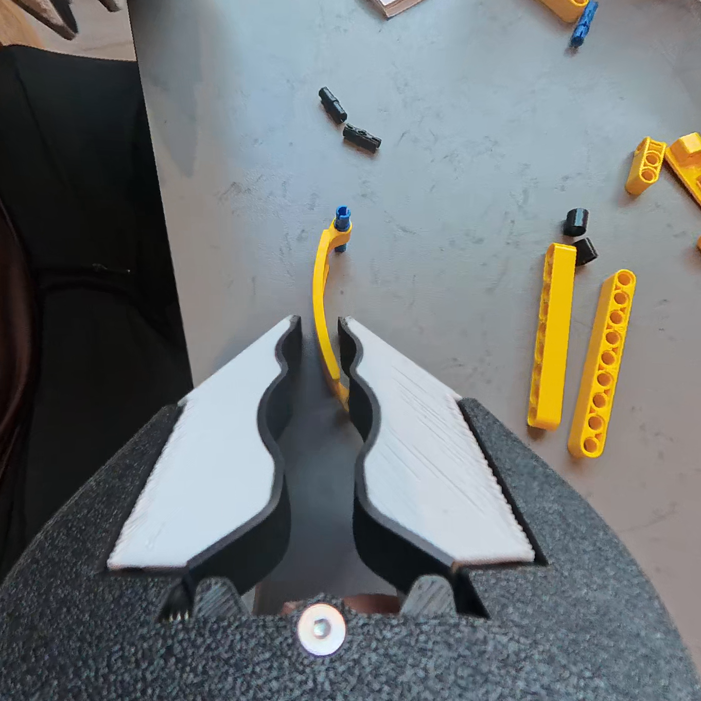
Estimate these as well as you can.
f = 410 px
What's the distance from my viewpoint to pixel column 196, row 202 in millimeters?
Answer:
167
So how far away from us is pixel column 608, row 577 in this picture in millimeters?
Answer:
63
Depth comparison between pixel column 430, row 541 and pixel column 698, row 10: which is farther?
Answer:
pixel column 698, row 10
